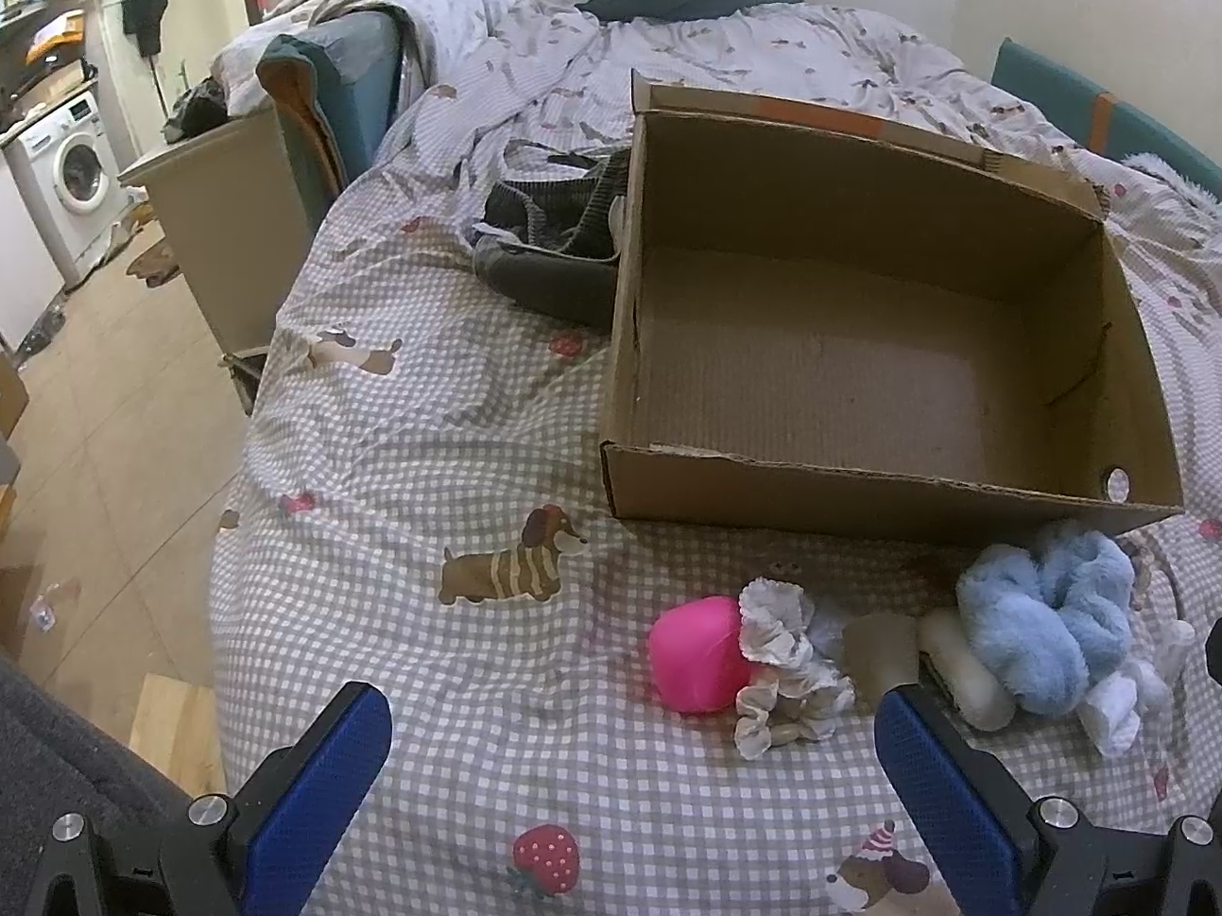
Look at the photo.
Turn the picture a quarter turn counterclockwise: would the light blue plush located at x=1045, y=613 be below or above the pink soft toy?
above
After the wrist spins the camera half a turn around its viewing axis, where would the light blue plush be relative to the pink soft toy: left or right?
left
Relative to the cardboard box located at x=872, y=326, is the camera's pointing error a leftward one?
yes
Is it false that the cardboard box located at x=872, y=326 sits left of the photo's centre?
yes
